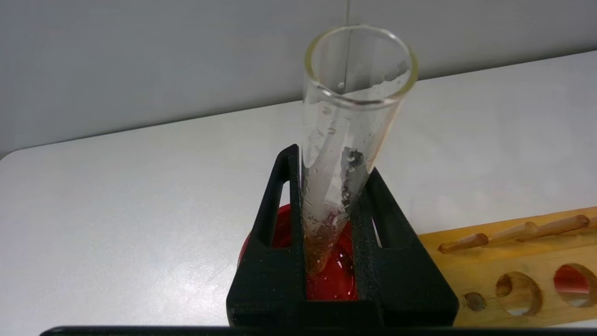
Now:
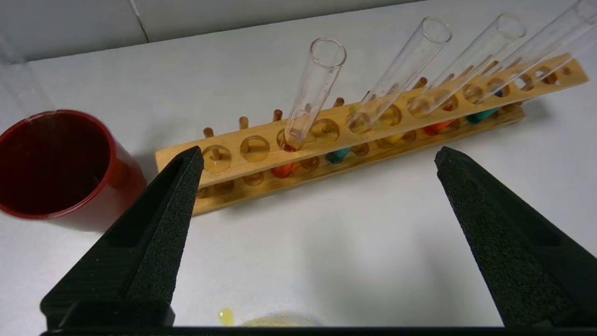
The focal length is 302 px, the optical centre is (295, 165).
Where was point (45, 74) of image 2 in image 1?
[242, 126]
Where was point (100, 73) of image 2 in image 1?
[296, 126]
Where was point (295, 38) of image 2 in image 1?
[523, 88]
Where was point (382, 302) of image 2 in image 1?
out of view
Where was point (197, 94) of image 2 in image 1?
[406, 158]
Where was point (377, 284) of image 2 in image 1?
out of view
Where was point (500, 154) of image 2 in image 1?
out of view
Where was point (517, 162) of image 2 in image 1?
out of view
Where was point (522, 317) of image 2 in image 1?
on the gripper
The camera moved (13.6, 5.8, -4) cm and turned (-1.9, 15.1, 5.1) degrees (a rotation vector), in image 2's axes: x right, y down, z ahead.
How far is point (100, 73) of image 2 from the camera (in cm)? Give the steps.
In image 1: (296, 126)
Lens distortion: small
With the camera's turn undone = (296, 126) rotated by (1.9, -15.1, -5.1) degrees = (210, 118)
Parallax in x = 210 - 100 = 110 px
Pixels from centre = 210 - 295 = -85 px
Depth = (focal length * move right - pixels from centre * move ahead) / parallax = (302 * 13.6 - (-85) * (-4)) / 110 = (4107.2 - 340) / 110 = 3767.2 / 110 = 34.2 cm
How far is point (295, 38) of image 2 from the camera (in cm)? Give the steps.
In image 1: (523, 88)
Lens distortion: small
With the camera's turn undone = (523, 88) rotated by (1.9, -15.1, -5.1) degrees = (411, 74)
Parallax in x = 411 - 295 = 116 px
Pixels from centre = 411 - 295 = 116 px
Depth = (focal length * move right - pixels from centre * move ahead) / parallax = (302 * 13.6 - 116 * (-4)) / 116 = (4107.2 - (-464)) / 116 = 4571.2 / 116 = 39.4 cm
